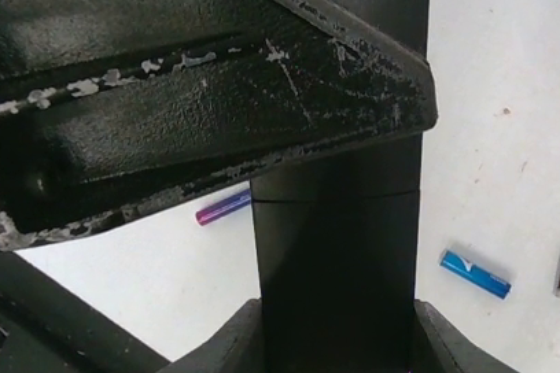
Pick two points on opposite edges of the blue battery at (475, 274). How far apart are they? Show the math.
Real size ≈ 4.4 cm
Endpoints: (442, 256), (508, 293)
Size in pixels = √((508 - 442)² + (293 - 256)²) = 76 px
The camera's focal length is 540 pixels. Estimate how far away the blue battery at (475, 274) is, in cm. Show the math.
Depth = focal length × real size / size in pixels = 540 × 4.4 / 76 = 31.3 cm
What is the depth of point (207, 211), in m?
0.35
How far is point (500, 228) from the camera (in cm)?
32.6
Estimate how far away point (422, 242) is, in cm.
33.4
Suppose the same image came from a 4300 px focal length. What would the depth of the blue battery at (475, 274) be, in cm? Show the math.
Depth = focal length × real size / size in pixels = 4300 × 4.4 / 76 = 248.9 cm
